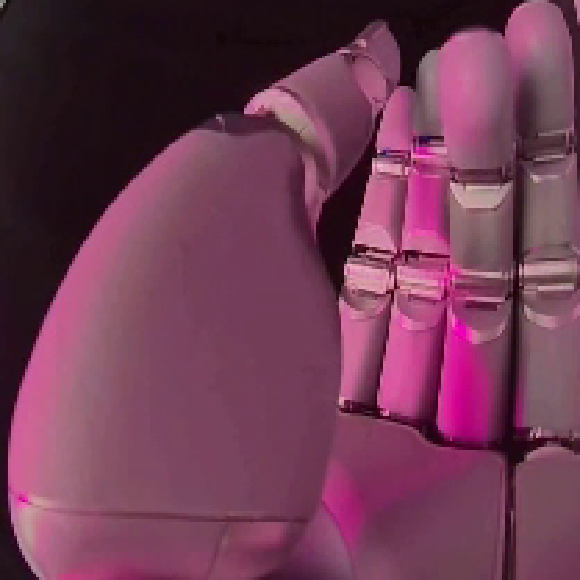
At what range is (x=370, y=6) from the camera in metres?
0.592

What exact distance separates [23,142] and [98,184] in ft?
1.222

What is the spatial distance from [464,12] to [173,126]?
0.582m

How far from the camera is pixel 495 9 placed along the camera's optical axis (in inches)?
20.44

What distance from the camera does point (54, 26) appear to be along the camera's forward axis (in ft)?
3.023

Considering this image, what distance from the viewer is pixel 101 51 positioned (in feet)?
2.659

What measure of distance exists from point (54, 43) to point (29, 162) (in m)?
0.335

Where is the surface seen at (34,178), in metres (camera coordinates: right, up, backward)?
(-0.654, 0.195, -0.811)

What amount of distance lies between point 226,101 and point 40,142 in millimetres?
567

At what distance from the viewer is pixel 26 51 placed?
949 mm

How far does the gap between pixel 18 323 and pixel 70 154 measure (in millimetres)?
347

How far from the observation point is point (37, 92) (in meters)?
0.874

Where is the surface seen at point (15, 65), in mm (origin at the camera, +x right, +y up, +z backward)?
(-933, 546, -956)

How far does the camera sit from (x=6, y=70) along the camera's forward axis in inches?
38.23

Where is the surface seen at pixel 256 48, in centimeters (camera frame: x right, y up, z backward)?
(-6.8, 37.0, -65.5)

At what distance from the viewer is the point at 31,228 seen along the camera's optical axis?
0.786 meters

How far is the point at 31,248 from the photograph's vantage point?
778 mm
